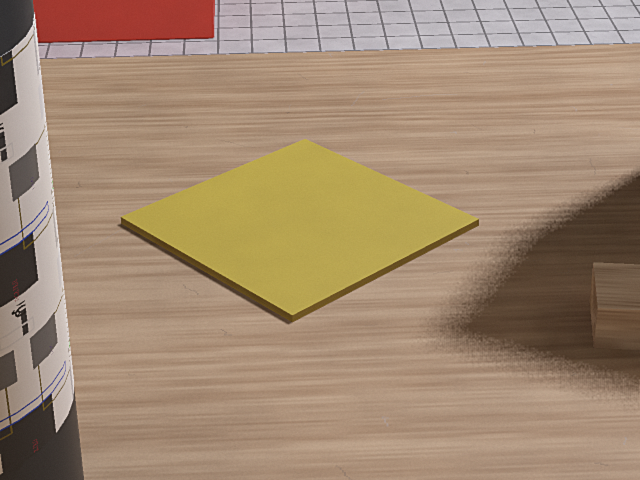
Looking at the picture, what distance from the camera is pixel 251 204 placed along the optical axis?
0.611 metres

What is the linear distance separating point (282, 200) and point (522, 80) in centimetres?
16.9

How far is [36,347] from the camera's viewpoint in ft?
1.315

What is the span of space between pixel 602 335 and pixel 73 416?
192mm

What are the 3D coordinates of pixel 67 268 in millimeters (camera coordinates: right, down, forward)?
(-97, 11, 575)

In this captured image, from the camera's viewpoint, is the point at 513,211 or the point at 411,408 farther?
the point at 513,211

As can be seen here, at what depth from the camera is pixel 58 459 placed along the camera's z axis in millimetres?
424

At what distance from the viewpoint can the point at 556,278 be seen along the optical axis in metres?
0.566

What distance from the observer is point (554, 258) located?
1.900 feet

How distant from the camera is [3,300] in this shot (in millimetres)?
383

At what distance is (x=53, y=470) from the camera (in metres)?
0.423

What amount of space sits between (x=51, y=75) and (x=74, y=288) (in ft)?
0.660

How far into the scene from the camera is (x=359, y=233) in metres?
0.590

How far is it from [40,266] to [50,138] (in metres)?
0.286

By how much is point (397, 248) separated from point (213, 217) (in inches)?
3.03

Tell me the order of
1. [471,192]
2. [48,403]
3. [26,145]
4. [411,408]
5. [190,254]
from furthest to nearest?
[471,192] → [190,254] → [411,408] → [48,403] → [26,145]

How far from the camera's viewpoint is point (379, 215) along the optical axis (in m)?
0.603

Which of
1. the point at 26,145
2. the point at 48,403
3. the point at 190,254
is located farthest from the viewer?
the point at 190,254

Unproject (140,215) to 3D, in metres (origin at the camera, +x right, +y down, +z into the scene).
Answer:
(-0.072, -0.010, 0.604)

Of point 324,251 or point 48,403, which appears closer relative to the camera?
point 48,403

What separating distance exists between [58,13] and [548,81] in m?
1.787

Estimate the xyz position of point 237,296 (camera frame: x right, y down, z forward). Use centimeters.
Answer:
(-3.1, 2.1, 55.6)
